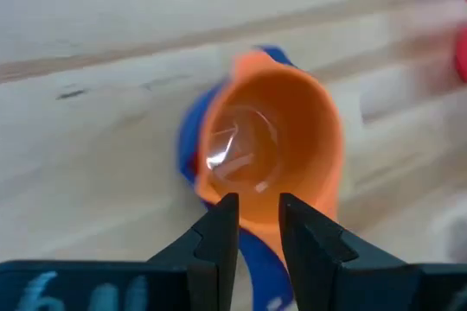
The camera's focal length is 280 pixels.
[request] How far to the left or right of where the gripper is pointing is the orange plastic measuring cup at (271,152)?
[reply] right: 1.2 centimeters
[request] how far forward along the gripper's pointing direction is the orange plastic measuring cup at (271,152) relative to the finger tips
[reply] approx. 7.7 centimeters
